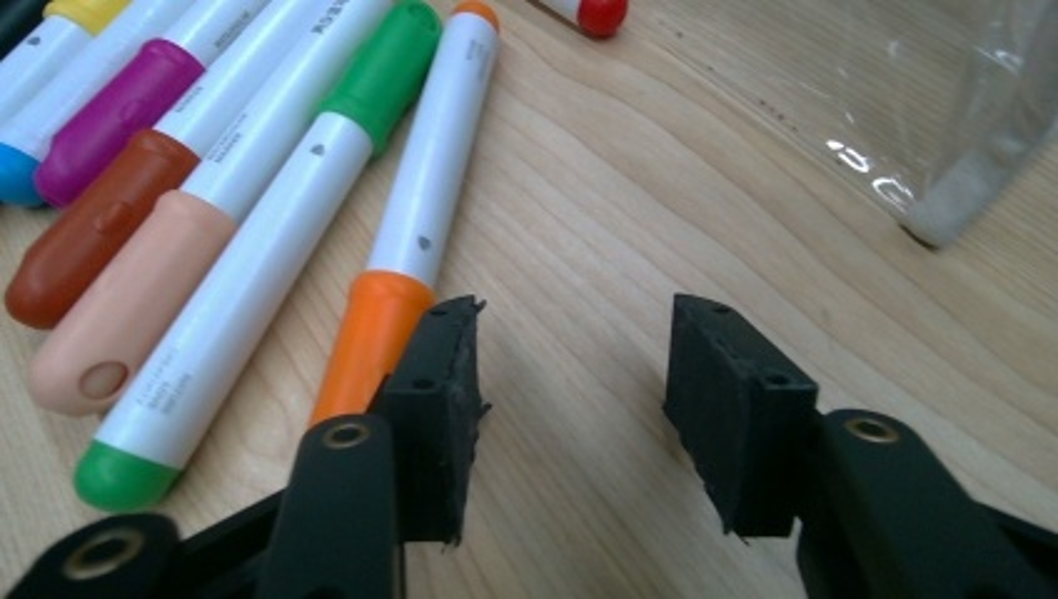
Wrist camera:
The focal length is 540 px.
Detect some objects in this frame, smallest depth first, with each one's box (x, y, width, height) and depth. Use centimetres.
- green marker: [75, 0, 367, 512], 9.7 cm
- orange marker: [312, 2, 187, 422], 10.9 cm
- brown marker: [5, 130, 195, 199], 11.3 cm
- purple marker: [35, 0, 234, 207], 13.3 cm
- clear plastic container: [666, 0, 392, 247], 14.6 cm

